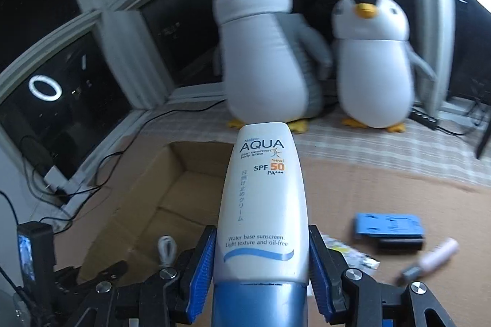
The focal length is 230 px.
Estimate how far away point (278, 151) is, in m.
0.127
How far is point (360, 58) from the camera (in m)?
0.254
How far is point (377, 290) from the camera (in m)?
0.064
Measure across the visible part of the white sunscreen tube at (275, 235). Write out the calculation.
Actual size: about 4.3 cm
Endpoints: (217, 234), (308, 236)
Apparent size = sqrt((308 - 217)^2 + (236 - 234)^2) = 91 px
